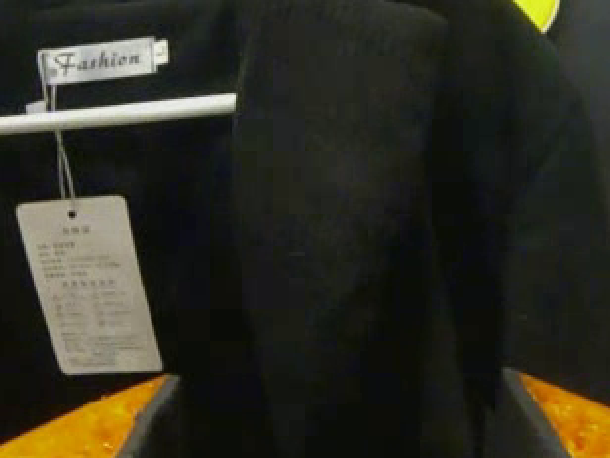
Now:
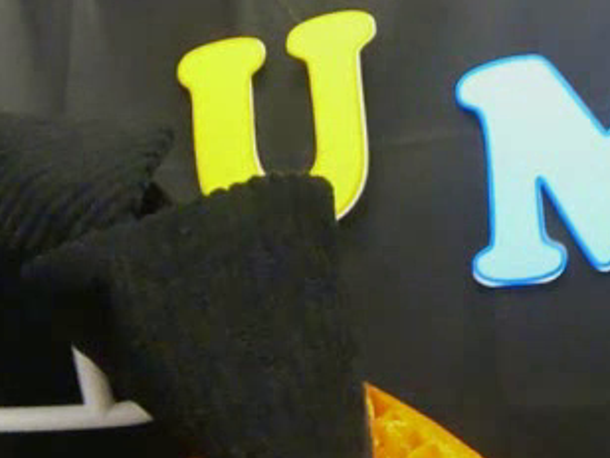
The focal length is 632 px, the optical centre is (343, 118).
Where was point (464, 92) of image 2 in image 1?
out of view
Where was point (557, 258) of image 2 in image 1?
out of view
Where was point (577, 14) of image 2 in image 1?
out of view
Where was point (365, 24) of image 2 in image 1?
out of view
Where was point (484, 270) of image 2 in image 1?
out of view
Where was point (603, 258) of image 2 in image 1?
out of view
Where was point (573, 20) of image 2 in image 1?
out of view
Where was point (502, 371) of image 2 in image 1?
out of view
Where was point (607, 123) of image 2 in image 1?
out of view
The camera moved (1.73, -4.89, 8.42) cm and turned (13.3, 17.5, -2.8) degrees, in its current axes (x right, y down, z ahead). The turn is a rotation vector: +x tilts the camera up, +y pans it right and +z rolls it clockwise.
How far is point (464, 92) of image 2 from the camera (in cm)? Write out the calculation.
In image 1: out of view, so can't triangulate
Estimated depth ~ 70.8 cm
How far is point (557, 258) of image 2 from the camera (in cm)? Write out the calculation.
In image 1: out of view, so can't triangulate
Estimated depth ~ 61.1 cm
